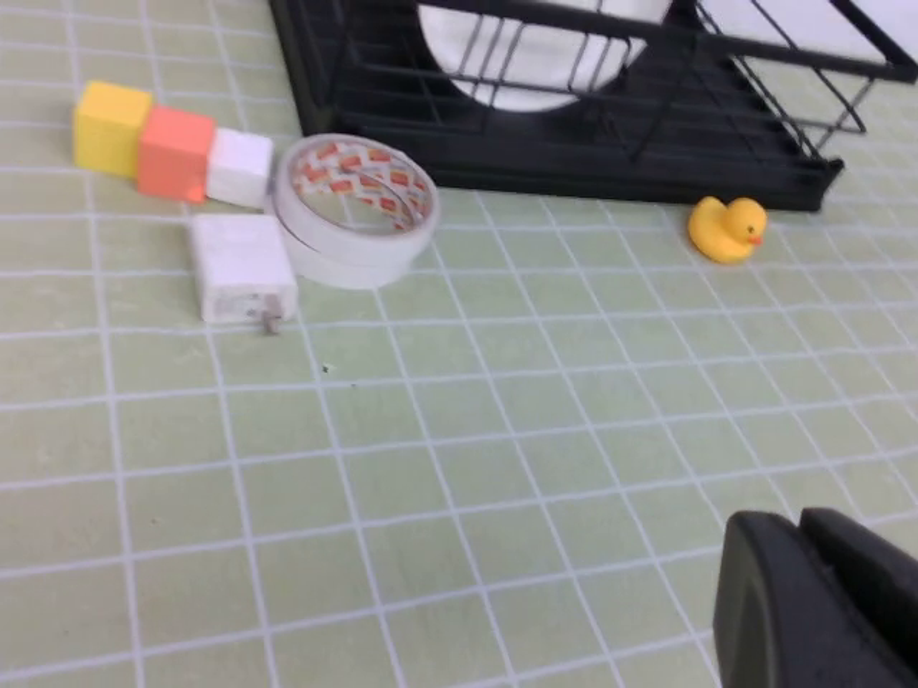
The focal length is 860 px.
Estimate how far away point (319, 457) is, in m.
0.41
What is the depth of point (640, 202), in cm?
64.0
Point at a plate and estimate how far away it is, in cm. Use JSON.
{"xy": [474, 46], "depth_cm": 61.2}
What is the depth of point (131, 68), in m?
0.56
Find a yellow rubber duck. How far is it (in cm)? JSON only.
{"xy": [725, 232], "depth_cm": 60.4}
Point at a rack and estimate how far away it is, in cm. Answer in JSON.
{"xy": [686, 128], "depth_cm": 70.1}
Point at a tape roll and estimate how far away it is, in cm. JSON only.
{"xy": [359, 168], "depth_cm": 52.5}
